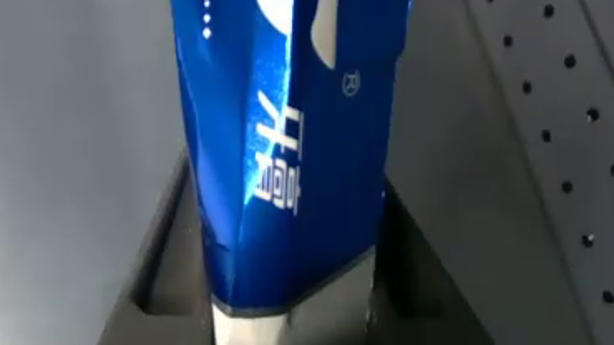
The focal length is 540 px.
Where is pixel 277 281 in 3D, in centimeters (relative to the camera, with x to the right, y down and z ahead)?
(-0.4, 1.4, 7.3)

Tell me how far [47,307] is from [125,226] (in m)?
0.04

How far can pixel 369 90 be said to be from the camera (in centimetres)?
7.0

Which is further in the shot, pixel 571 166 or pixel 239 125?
pixel 571 166

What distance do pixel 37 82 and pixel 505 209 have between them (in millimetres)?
210

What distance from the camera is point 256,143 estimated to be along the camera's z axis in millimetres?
67

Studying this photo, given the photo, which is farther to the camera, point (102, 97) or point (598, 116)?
point (598, 116)

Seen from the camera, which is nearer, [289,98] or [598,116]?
[289,98]

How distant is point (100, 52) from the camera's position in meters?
0.21

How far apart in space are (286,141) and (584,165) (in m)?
0.23

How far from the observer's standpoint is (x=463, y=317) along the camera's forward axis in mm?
84

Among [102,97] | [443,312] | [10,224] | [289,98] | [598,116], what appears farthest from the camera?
[598,116]

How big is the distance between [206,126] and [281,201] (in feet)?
0.04

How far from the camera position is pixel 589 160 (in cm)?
25.9

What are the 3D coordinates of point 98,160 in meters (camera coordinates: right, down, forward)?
(-0.077, -0.004, 0.193)

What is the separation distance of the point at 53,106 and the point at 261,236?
154 mm

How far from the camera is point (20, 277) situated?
166mm

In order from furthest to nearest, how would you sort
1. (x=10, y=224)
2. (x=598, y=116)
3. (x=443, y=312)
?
(x=598, y=116), (x=10, y=224), (x=443, y=312)

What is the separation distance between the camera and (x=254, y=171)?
6.8 centimetres

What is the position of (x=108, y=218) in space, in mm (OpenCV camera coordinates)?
(-71, 16, 187)

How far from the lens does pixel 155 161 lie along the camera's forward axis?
8.03 inches

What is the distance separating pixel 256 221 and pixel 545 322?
22.2 cm

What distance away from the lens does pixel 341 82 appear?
6.7cm
